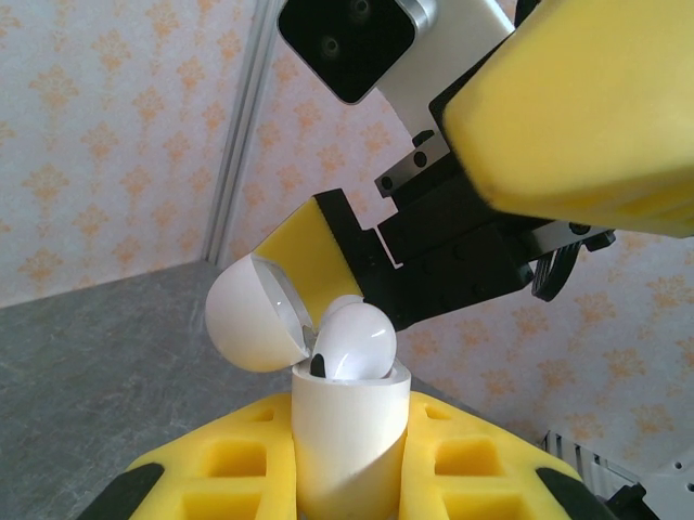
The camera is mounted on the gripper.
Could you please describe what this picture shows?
Yellow gripper fingers hold a white cylinder upright while a black and yellow robot arm reaches in beside rounded white pieces at its top, with a grey surface and floral wallpaper behind.
What's the depth to point (273, 203)?
around 85.4 centimeters
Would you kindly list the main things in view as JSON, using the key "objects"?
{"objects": ["yellow gripper fingers", "white cylinder", "rounded white pieces", "black and yellow robot arm", "grey surface", "floral wallpaper"]}
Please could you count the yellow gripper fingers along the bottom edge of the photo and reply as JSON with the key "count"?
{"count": 2}
I need to know: is the point @ (349, 443) over 13 centimeters from the camera? Return a boolean.
false
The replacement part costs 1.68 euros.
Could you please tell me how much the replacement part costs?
The replacement part costs 1.68 euros.
Judging from the image, how far is the point @ (252, 316) from point (596, 392)?
around 74.4 centimeters
